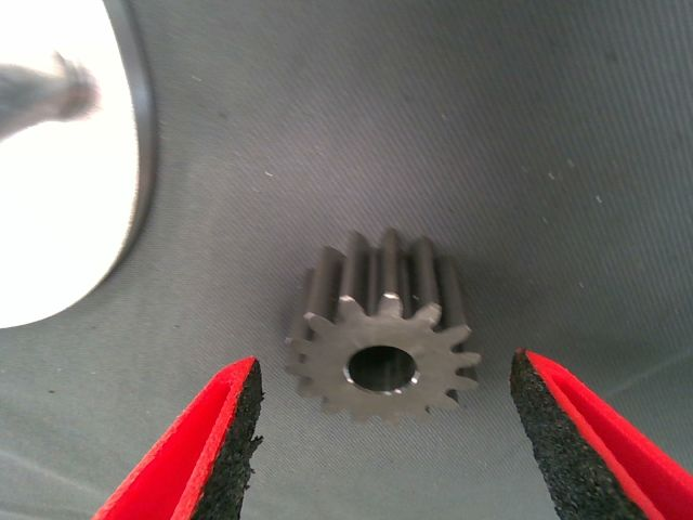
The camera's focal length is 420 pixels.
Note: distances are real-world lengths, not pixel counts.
point (217, 408) ↔ point (109, 220) distance: 5 cm
blurred pin visible: YES
